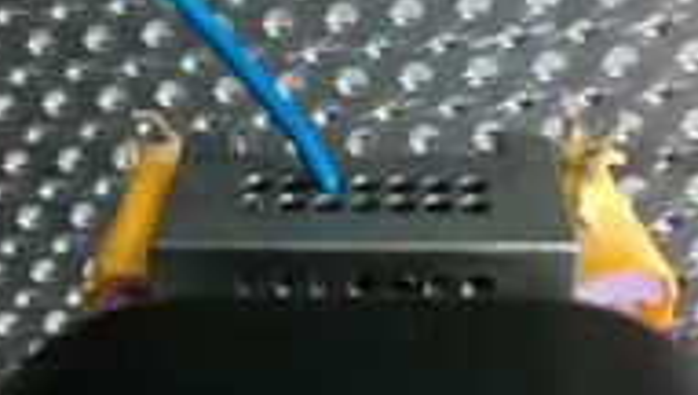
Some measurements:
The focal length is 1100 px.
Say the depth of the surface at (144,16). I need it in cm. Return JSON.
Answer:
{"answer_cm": 37.0}
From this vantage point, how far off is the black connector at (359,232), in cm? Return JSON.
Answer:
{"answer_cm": 11.0}
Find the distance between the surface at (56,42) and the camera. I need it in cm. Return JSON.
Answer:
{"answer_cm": 38.1}
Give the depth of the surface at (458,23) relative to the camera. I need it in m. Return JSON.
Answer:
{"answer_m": 0.344}
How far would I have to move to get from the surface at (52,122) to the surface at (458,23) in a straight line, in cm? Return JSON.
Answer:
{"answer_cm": 15.1}
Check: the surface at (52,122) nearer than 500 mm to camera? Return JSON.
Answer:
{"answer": true}
